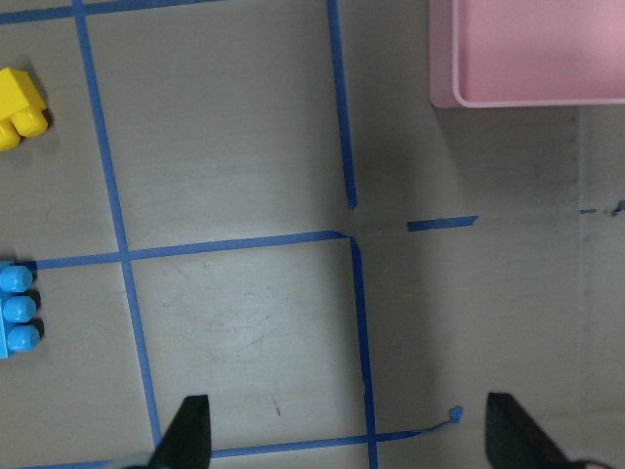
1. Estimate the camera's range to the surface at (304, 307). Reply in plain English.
The camera is separated from the surface at (304, 307) by 48.5 centimeters.
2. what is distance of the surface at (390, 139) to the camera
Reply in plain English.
In this image, the depth of the surface at (390, 139) is roughly 45.5 centimeters.
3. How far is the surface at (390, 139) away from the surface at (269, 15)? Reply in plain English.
The surface at (390, 139) and the surface at (269, 15) are 16.6 centimeters apart.
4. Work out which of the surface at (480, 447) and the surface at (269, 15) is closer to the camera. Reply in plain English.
In this photo, of the surface at (480, 447) and the surface at (269, 15), the one closer to the camera is the surface at (269, 15).
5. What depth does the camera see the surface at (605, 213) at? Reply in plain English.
The estimated depth of the surface at (605, 213) from the camera is 47.4 centimeters.
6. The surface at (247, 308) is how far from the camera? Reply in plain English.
The estimated depth of the surface at (247, 308) from the camera is 48.3 centimeters.
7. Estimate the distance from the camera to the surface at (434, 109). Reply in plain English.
The camera sees the surface at (434, 109) at a depth of 45.0 centimeters.
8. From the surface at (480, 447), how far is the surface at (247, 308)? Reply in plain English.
The direct distance between the surface at (480, 447) and the surface at (247, 308) works out to 31.3 centimeters.
